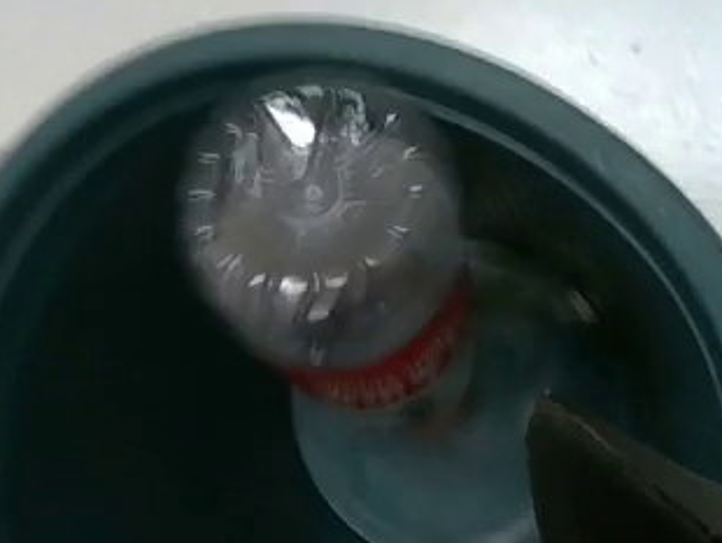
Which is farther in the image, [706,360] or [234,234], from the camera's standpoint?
[234,234]

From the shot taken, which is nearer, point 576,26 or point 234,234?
point 234,234

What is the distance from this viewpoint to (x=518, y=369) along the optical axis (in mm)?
414

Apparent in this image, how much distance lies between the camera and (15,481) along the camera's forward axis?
26.8 cm

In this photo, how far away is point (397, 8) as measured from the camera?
1.515 feet

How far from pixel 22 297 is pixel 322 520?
206mm

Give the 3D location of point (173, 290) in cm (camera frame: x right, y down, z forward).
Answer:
(-6.7, 0.7, 32.2)

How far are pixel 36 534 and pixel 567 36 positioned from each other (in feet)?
1.053

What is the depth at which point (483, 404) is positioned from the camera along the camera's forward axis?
1.384 feet

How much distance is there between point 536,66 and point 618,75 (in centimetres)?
3.7

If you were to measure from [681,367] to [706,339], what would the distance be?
3.2 cm

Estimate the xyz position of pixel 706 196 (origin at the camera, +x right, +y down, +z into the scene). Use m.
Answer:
(0.154, -0.033, 0.420)

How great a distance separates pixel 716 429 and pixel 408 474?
24.2 centimetres

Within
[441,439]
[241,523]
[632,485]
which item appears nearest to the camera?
[632,485]

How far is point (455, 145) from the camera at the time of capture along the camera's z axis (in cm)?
24.1

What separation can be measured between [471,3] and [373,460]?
22.5 cm

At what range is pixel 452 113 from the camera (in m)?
0.213

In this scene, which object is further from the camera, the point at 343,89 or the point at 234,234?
the point at 234,234

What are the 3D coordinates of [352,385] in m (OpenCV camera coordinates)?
(-0.003, 0.035, 0.279)

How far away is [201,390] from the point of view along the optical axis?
360 millimetres

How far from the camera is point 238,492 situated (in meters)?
0.374

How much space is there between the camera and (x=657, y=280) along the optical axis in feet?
0.677

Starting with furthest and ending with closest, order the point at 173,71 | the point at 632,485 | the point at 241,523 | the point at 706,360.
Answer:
the point at 241,523 → the point at 173,71 → the point at 706,360 → the point at 632,485
